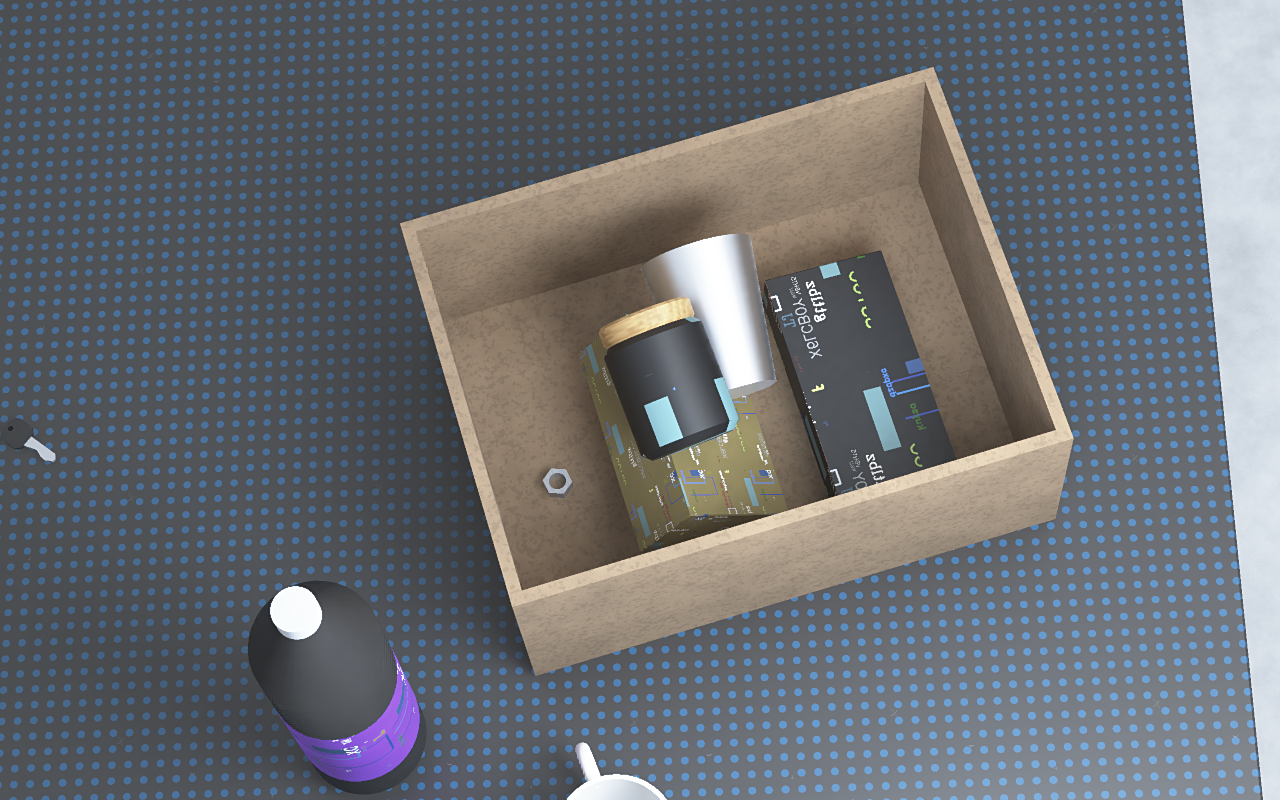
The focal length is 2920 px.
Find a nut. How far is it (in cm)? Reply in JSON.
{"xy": [554, 475], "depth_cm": 217.9}
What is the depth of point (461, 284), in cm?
218.5
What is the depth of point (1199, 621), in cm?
211.9
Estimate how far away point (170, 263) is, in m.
2.27
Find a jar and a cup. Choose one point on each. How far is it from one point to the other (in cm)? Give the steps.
Jar: pixel (667, 378), depth: about 200.7 cm
Cup: pixel (721, 304), depth: about 207.3 cm
Offset in the image plane: about 6.6 cm
Depth offset = 207.3 - 200.7 = 6.6 cm
Straight-line distance = sqrt(offset in the image plane^2 + depth offset^2) = sqrt(6.6^2 + 6.6^2) = 9.3 cm
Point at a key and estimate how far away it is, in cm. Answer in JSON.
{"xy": [25, 439], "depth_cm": 222.1}
